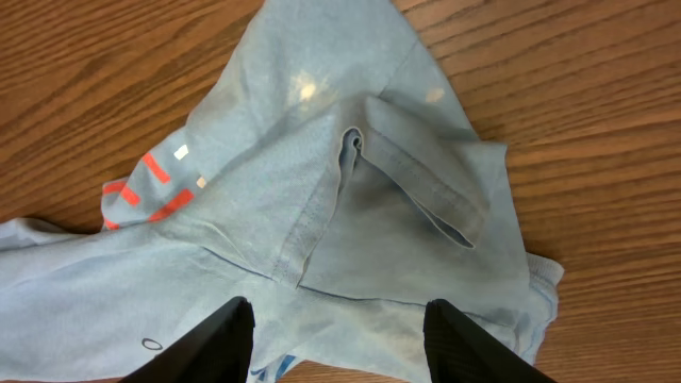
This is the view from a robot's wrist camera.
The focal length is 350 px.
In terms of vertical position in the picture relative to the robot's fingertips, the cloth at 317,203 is further up.
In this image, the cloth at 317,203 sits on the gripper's left.
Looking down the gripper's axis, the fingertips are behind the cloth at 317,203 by 10.0 centimetres.
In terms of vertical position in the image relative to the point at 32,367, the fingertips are further up.
